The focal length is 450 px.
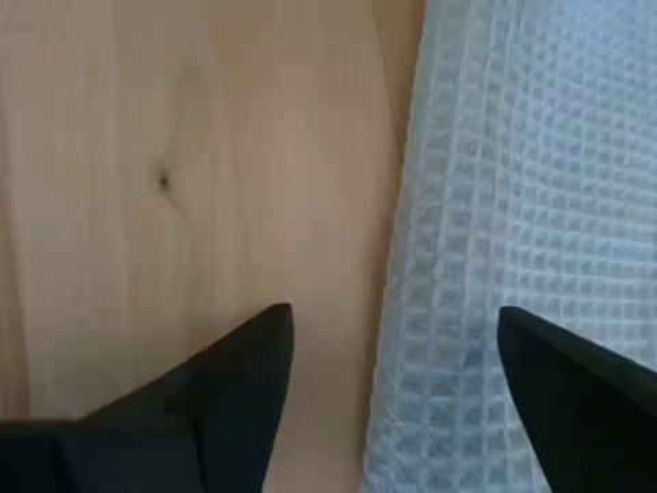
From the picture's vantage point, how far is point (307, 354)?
0.365 ft

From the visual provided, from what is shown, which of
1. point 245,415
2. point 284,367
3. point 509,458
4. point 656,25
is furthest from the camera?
point 656,25

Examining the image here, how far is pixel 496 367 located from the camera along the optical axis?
11.7 centimetres

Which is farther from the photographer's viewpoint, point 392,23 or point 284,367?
point 392,23

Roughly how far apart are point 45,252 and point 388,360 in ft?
0.26

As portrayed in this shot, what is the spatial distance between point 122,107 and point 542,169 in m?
0.12

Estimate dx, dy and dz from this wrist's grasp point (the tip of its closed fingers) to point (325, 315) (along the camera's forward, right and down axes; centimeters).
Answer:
(0.6, -1.9, 0.0)

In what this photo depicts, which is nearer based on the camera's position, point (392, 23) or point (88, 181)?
point (88, 181)

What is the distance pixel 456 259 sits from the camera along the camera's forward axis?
117mm

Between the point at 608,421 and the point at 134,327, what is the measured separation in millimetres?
91

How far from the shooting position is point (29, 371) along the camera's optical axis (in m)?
0.09

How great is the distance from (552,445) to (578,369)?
0.72 inches

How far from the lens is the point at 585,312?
13.5 cm

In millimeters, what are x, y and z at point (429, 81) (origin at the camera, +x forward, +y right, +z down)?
(125, 29, -47)

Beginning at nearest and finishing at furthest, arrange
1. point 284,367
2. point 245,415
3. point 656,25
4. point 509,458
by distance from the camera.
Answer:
1. point 245,415
2. point 284,367
3. point 509,458
4. point 656,25

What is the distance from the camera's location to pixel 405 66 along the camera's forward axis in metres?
0.14

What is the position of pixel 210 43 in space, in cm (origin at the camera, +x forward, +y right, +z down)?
(11.5, -3.0, -5.2)

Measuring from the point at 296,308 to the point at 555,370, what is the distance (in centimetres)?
6.0

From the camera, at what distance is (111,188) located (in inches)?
4.01

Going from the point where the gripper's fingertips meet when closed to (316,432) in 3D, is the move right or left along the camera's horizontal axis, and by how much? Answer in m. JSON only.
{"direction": "left", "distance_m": 0.021}

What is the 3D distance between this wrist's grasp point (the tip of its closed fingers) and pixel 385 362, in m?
0.01

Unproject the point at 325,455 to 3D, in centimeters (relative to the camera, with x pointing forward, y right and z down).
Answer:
(10.9, -0.1, 5.1)

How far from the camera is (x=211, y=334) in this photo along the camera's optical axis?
10.4 centimetres

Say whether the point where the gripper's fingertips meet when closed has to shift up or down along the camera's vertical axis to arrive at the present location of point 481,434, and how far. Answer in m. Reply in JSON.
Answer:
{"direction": "down", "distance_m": 0.031}

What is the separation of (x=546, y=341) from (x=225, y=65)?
99 mm

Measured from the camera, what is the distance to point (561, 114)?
14.2 centimetres

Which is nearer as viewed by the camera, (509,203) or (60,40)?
(60,40)
